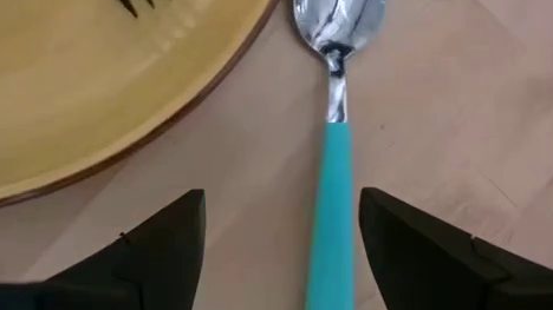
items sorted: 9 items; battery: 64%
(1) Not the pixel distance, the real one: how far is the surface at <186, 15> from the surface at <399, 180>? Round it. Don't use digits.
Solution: Four inches
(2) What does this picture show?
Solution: A robot's black gripper fingers are on either side of a spoon's handle on a pale surface, with part of a yellow plate nearby.
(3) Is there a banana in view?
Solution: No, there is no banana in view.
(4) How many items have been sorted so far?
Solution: 9 items have been sorted.
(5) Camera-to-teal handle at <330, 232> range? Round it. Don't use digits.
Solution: Six inches
